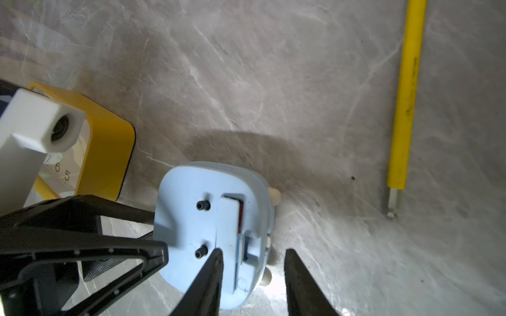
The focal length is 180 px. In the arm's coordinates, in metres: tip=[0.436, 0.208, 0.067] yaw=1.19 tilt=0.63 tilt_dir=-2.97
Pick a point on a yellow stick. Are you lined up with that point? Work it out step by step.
Yellow stick: pixel (413, 33)
Going straight down, the gripper lands at: (263, 244)
Error right in the picture ~ 0.091 m
Error up in the picture ~ 0.126 m
Picture right, in the arm's axes = (cos(yaw), sin(yaw)) = (cos(1.19), sin(1.19)) = (0.372, 0.928)
Picture up, in the arm's axes = (-sin(yaw), cos(yaw)) = (-0.928, 0.372)
Move = error right * picture right + error up * picture up = 0.091 * (0.372, 0.928) + 0.126 * (-0.928, 0.372) = (-0.083, 0.131) m
New position = tip + move = (0.436, 0.208) + (-0.083, 0.131) = (0.353, 0.339) m
Distance to move = sqrt((-0.083)**2 + 0.131**2) = 0.155 m
Lined up (within 0.02 m)? 0.155 >= 0.02, so no
